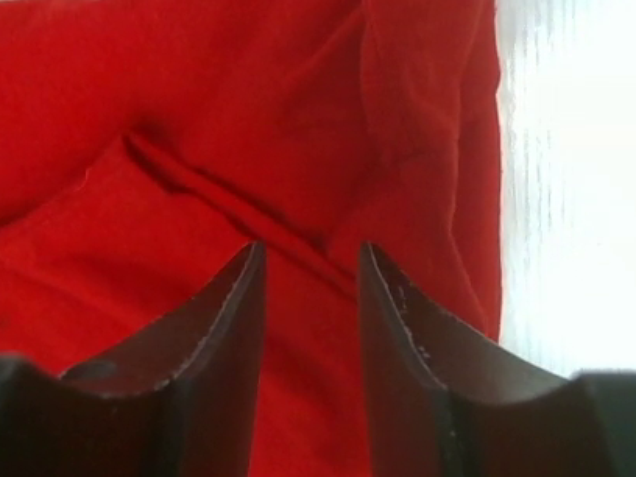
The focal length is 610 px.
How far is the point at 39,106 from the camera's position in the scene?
0.663 ft

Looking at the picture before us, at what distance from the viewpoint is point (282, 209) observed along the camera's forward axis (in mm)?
194

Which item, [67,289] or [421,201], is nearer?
[421,201]

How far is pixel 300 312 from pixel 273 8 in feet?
0.323

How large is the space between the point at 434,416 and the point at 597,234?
15.0cm

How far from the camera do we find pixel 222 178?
0.637 feet

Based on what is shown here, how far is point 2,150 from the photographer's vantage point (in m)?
0.213

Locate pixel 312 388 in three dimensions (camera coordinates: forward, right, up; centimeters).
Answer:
(21.5, -0.2, -5.2)

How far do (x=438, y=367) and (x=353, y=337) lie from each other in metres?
0.129

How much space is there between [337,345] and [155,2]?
125 millimetres

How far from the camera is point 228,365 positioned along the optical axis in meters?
0.091

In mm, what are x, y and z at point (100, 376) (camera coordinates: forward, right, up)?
(72, -26, -16)

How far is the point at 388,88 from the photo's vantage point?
139mm

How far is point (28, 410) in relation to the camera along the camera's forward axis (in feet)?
0.121

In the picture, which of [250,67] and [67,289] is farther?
[67,289]

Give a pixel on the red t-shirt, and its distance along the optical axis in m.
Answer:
(125, 111), 0.195 m

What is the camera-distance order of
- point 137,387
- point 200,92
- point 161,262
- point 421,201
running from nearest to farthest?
point 137,387 → point 421,201 → point 200,92 → point 161,262

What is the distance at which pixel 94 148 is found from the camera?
0.667 ft
